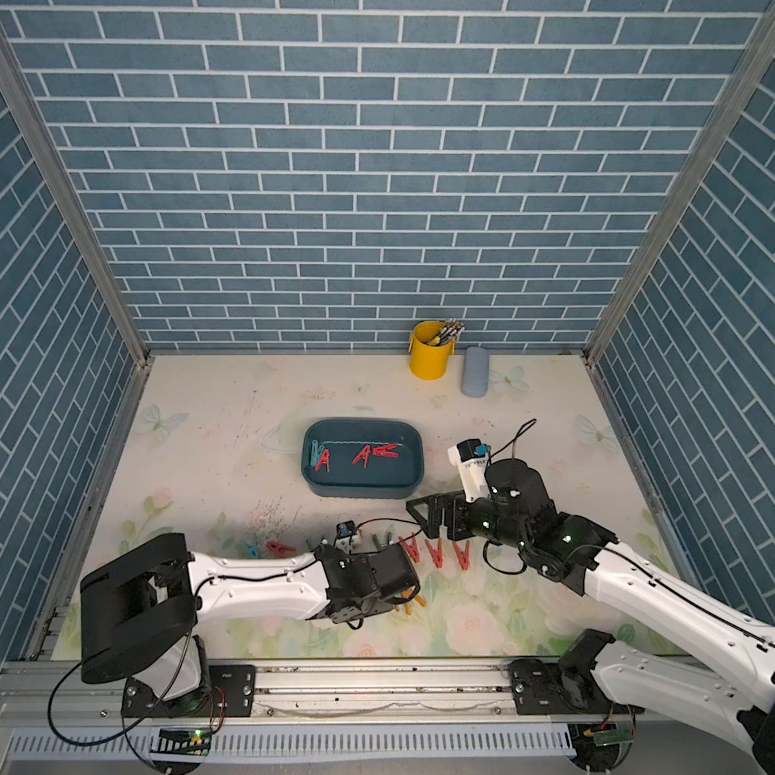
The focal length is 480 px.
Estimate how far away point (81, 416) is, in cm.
99.8
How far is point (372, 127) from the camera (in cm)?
84.3
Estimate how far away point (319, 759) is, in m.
0.702
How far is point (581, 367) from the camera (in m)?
1.222
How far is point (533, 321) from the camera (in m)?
1.209
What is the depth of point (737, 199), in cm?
81.0
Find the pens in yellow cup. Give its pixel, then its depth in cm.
(451, 330), 104.7 cm
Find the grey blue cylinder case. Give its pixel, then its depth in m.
(476, 361), 1.191 m
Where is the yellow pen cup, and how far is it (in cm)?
(429, 363), 116.6 cm
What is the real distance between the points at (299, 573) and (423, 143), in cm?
76.4
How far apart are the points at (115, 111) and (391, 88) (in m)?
0.478
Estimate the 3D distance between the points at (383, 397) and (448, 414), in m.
0.156
